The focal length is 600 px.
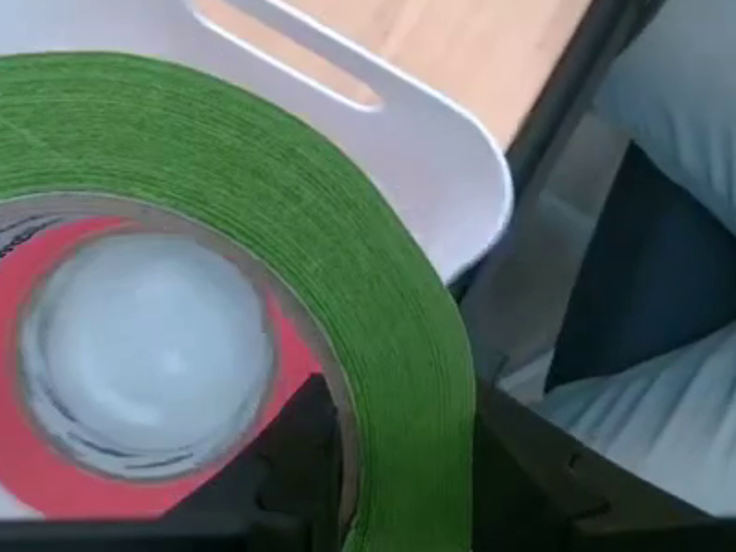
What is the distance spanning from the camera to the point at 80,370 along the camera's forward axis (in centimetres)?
12.8

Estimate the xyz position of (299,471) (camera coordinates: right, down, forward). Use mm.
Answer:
(-8, 23, 68)

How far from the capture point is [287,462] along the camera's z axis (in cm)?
7.0

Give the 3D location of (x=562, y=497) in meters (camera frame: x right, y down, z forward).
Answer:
(0.020, 0.023, 0.063)

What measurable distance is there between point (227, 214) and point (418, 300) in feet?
0.10

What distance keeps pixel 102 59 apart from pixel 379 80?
8.1cm

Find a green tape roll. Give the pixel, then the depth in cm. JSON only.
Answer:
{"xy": [122, 207], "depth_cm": 8.5}

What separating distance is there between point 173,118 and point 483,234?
0.308 feet

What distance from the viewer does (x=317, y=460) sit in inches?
2.82

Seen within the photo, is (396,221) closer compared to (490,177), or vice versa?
(396,221)

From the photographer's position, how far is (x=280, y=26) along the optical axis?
0.14m

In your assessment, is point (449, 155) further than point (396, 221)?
Yes

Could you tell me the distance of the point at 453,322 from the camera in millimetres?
87

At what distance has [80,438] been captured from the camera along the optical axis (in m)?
0.13

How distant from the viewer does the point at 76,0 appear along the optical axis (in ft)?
0.65

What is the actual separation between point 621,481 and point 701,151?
1.766ft

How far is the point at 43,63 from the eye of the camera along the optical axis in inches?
3.13
